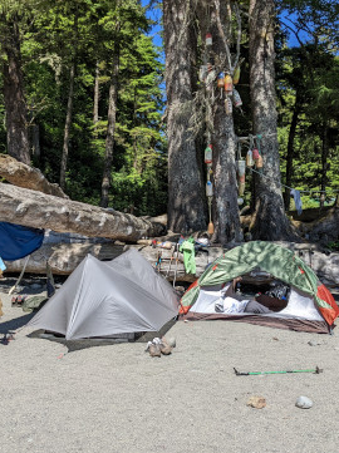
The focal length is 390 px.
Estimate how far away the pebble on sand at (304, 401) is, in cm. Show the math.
Edges: (294, 403), (313, 403)
Physical size ≈ 17.8 cm
Apparent size = 313 − 294 = 19 px
Depth = focal length × physical size / apparent size = 390 × 17.8 / 19 = 365.4 cm
